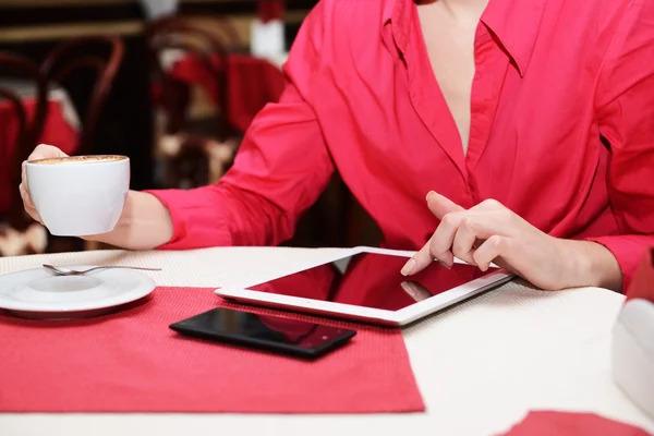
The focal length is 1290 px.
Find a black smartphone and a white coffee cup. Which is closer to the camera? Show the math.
Black smartphone: at (264, 331), depth ≈ 93.6 cm
White coffee cup: at (79, 193), depth ≈ 104.8 cm
Comparison: 93.6 < 104.8
Answer: black smartphone
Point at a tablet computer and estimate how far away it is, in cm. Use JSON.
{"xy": [368, 287], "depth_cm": 104.7}
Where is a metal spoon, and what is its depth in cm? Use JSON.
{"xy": [77, 273], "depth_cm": 108.3}
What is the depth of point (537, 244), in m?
1.088
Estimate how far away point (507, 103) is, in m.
1.346
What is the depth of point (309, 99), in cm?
145.4
